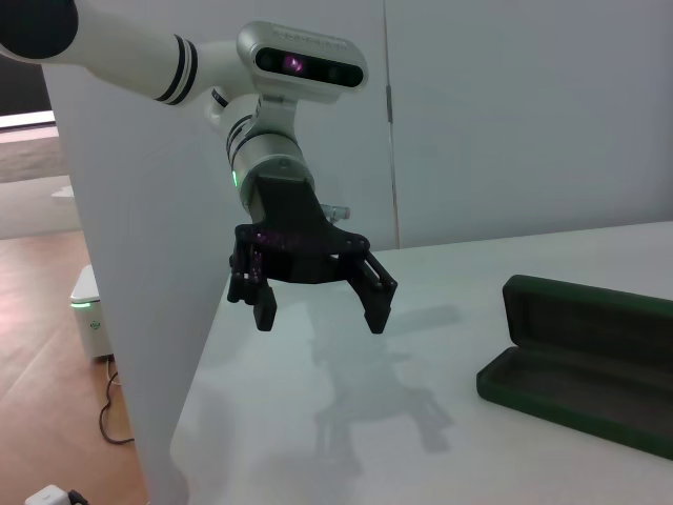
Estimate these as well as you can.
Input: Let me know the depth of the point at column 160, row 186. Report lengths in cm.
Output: around 81.5 centimetres
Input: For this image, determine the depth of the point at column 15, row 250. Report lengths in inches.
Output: around 130.0 inches
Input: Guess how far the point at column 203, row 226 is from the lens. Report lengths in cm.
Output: around 83.8 centimetres
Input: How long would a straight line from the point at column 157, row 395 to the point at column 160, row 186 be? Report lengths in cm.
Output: around 31.4 centimetres
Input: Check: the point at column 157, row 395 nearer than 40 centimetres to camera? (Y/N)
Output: N
